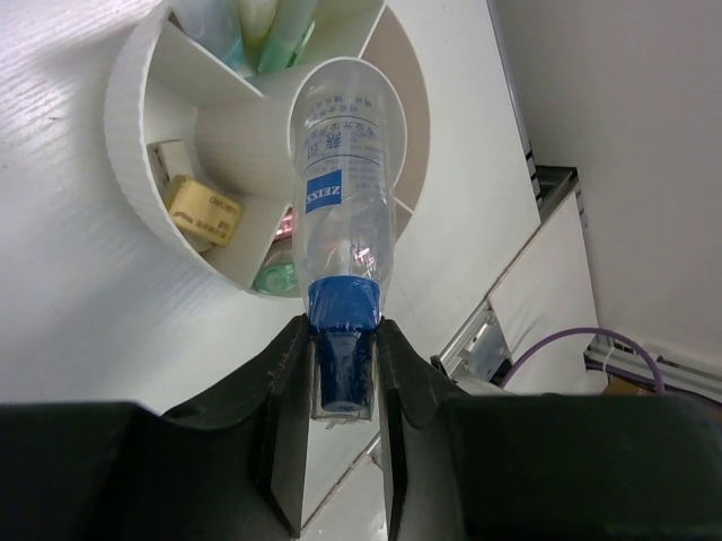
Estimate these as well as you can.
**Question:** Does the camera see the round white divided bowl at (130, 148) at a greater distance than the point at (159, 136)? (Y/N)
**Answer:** N

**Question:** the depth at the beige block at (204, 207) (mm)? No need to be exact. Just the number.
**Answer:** 204

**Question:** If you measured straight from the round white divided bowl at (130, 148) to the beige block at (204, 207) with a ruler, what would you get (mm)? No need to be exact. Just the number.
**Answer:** 45

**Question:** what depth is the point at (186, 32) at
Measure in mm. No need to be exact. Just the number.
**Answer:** 148

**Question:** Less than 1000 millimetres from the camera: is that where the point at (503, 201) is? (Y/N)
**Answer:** Y

